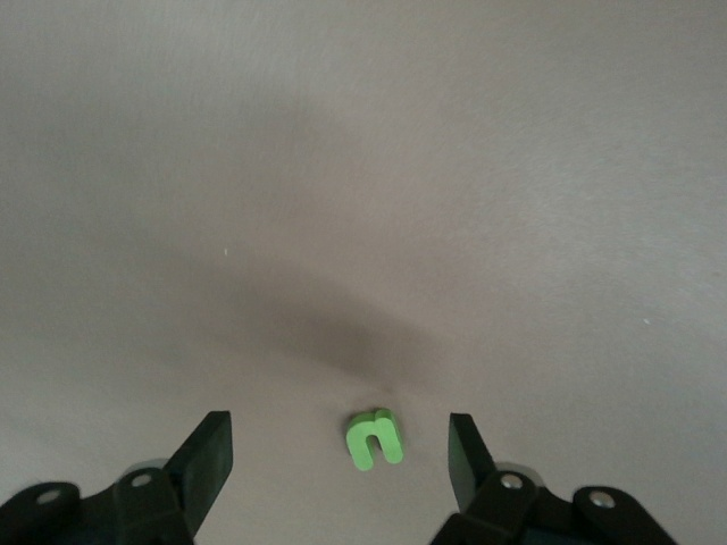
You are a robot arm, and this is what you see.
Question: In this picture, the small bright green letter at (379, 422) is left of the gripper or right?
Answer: Right.

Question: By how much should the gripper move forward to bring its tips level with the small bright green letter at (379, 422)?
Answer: Around 2.9 centimetres.

